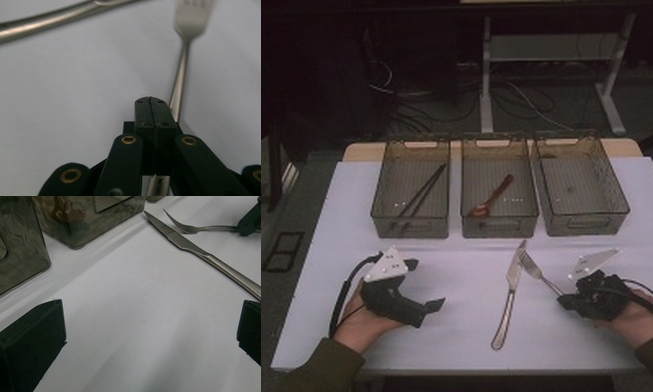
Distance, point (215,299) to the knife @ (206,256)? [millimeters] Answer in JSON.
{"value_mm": 62}
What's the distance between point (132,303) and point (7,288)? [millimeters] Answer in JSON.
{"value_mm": 113}
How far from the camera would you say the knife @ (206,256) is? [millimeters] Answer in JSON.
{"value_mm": 212}
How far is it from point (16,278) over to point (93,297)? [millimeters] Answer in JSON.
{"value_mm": 71}
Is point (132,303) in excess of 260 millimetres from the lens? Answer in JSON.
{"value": false}
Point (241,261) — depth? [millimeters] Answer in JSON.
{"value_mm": 221}
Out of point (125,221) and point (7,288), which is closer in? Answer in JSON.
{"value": "point (7,288)"}
